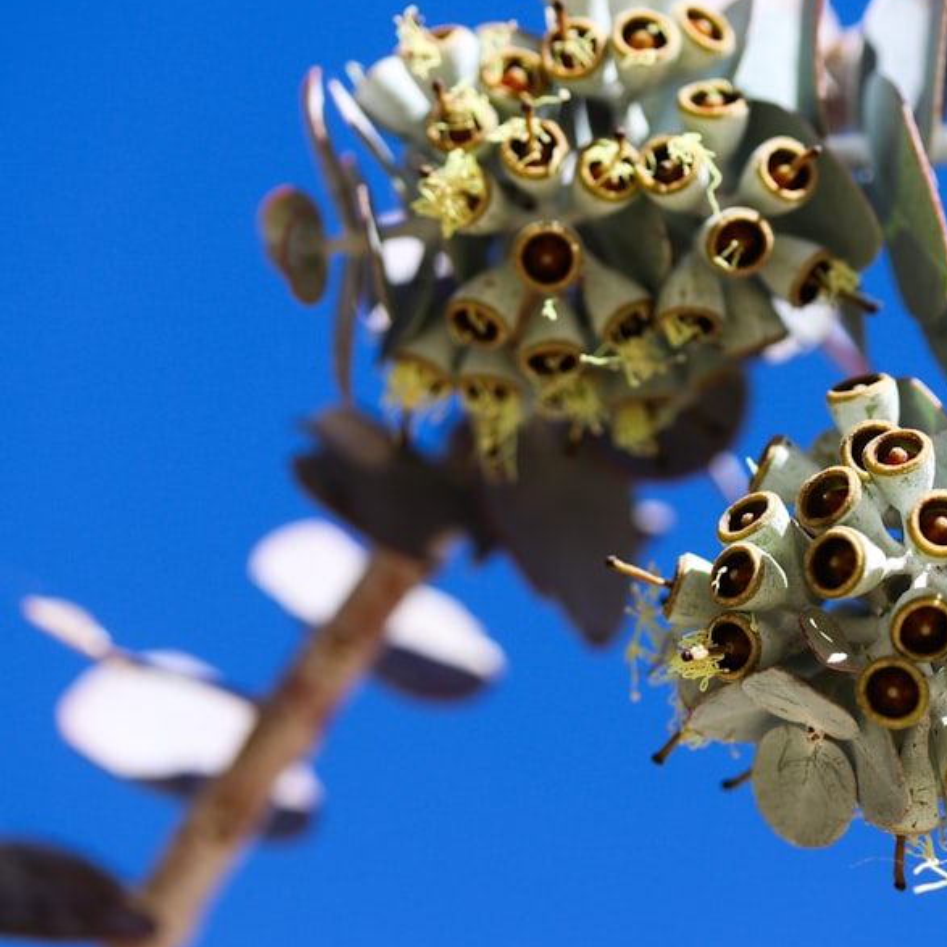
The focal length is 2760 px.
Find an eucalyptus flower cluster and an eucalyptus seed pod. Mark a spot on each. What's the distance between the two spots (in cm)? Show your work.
Eucalyptus flower cluster: pixel (589, 210), depth ≈ 34.5 cm
Eucalyptus seed pod: pixel (492, 407), depth ≈ 37.0 cm
Difference in the image plane ≈ 2.9 cm
Depth difference = 37.0 - 34.5 = 2.5 cm
Straight-line distance = √(difference in the image plane² + depth difference²) = √(2.9² + 2.5²) = 3.8 cm
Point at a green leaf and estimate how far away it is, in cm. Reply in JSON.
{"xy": [909, 204], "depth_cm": 34.6}
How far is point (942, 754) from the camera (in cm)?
29.8
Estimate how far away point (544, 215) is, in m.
0.35
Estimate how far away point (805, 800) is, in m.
0.31
